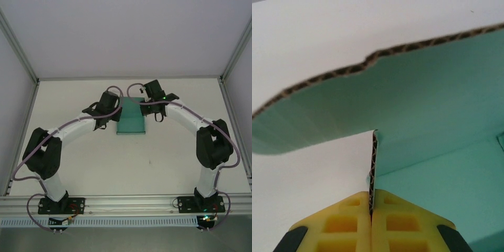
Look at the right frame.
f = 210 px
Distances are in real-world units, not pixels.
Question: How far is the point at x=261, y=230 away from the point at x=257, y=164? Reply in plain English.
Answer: The estimated distance from the point at x=257, y=164 to the point at x=261, y=230 is 7 centimeters.

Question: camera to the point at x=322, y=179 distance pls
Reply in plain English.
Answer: By my estimate, the point at x=322, y=179 is 21 centimeters from the camera.

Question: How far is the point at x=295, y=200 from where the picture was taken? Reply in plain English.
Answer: In this image, the depth of the point at x=295, y=200 is roughly 21 centimeters.

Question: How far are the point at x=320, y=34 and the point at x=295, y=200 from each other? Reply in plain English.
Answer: The real-world distance between the point at x=320, y=34 and the point at x=295, y=200 is approximately 21 centimeters.

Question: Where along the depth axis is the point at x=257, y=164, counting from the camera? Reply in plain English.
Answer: Relative to the camera, the point at x=257, y=164 sits at a depth of 22 centimeters.

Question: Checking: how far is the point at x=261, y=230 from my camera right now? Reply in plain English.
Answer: The z-distance from the camera to the point at x=261, y=230 is 20 centimeters.

